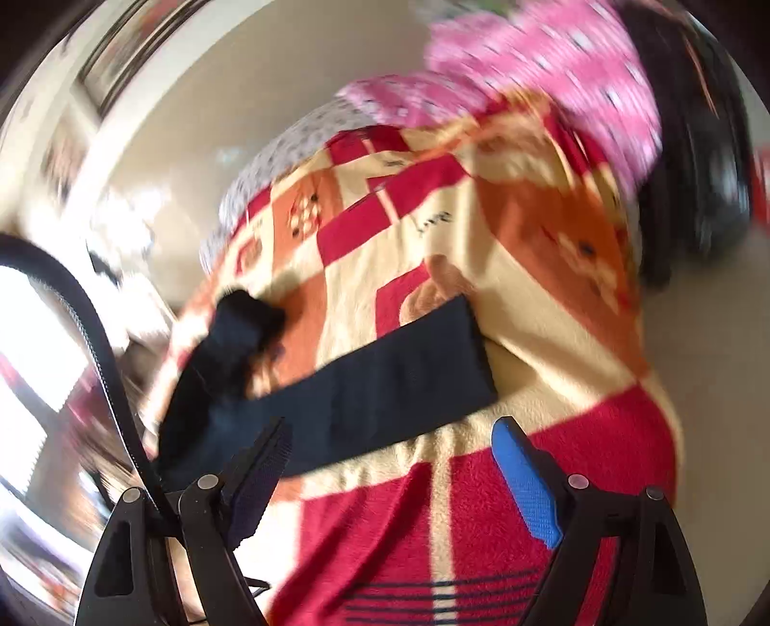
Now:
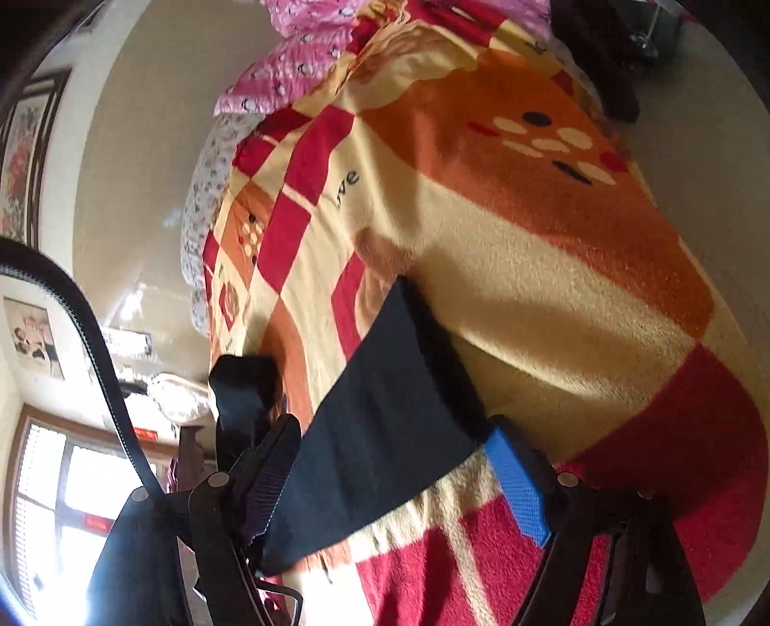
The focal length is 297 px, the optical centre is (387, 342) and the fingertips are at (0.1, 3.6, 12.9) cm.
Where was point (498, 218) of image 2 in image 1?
[544, 291]
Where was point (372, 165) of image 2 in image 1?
[466, 218]
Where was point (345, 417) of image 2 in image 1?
[363, 374]
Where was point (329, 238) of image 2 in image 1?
[398, 248]
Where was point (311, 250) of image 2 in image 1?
[375, 249]
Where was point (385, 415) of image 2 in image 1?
[411, 378]
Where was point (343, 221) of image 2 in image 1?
[423, 242]
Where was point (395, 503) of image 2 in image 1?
[383, 444]
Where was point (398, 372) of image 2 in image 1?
[435, 349]
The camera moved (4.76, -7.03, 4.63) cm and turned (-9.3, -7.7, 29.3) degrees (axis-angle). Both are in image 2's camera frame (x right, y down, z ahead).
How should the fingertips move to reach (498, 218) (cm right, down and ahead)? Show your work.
Match in image 1: (544, 291)
Lens distortion: too large to triangulate
Estimated depth ≈ 13.1 cm
Right of the camera ≈ 5.5 cm
Down from the camera ≈ -6.2 cm
Offset = (right, down, depth) − fingertips = (5.5, -6.2, 13.1) − (0.1, 3.6, 12.9) = (5.4, -9.8, 0.2) cm
Between the fingers? no
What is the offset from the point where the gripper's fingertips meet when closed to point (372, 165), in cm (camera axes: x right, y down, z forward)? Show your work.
Match in image 1: (466, 218)
Lens distortion: noticeable, but triangulation still works here
Corrected for the turn = (466, 218) rotated by (9.3, 7.7, -29.3) degrees = (424, 116)
Parallax in x = 424 − 372 = 52 px
Pixels from centre = 424 − 387 = 37 px
Depth = (focal length × move right − pixels from centre × move ahead) ÷ parallax = (297 × 4.76 − 37 × 4.63) ÷ 52 = (1413.72 − 171.31) ÷ 52 = 1242.41 ÷ 52 = 23.9 cm
Right of the camera ≈ -1.3 cm
Down from the camera ≈ -16.3 cm
Offset = (right, down, depth) − fingertips = (-1.3, -16.3, 23.9) − (0.1, 3.6, 12.9) = (-1.4, -19.9, 11.0) cm
Between the fingers? no
